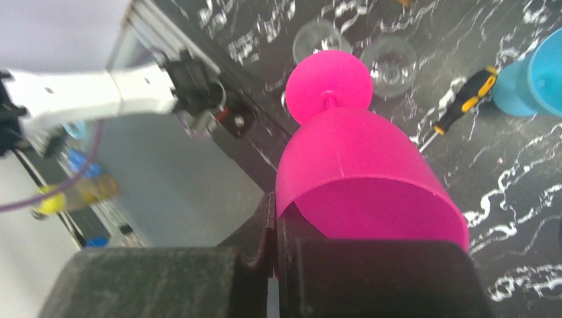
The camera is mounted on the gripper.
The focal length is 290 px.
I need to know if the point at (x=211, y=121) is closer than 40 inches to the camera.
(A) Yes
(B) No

A

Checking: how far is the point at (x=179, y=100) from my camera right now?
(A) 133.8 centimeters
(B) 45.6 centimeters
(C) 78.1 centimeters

B

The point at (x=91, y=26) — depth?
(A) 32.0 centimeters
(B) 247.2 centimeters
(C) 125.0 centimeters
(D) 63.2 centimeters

D

